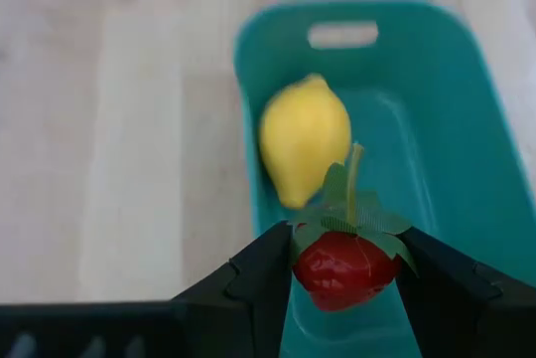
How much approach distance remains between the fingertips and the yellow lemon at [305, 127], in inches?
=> About 1.5 in.
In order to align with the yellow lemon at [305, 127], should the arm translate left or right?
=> Left, no doubt.
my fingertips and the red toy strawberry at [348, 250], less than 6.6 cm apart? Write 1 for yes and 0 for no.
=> 1
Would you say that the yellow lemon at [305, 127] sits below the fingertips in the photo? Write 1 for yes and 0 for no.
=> 0.
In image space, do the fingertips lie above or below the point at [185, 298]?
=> In the picture, the fingertips are above the point at [185, 298].
